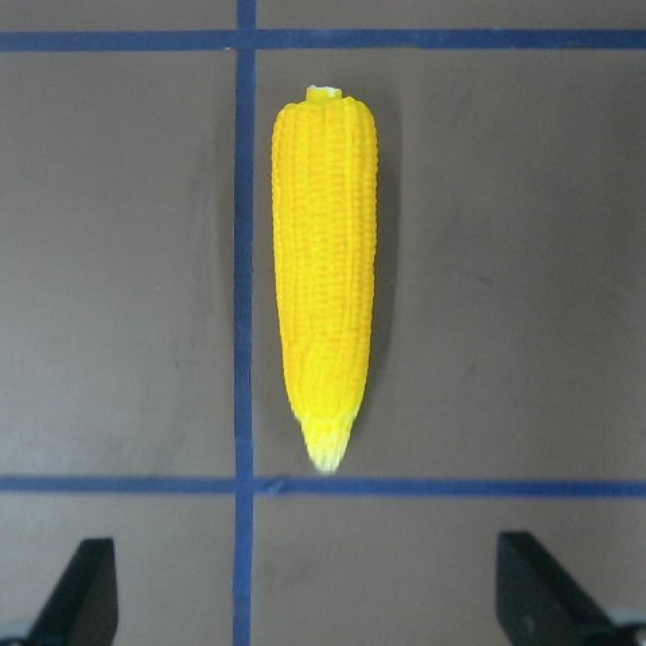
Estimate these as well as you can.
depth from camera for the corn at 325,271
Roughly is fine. ~29 centimeters
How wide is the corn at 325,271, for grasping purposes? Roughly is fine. ~5 centimeters
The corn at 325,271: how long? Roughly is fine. ~19 centimeters
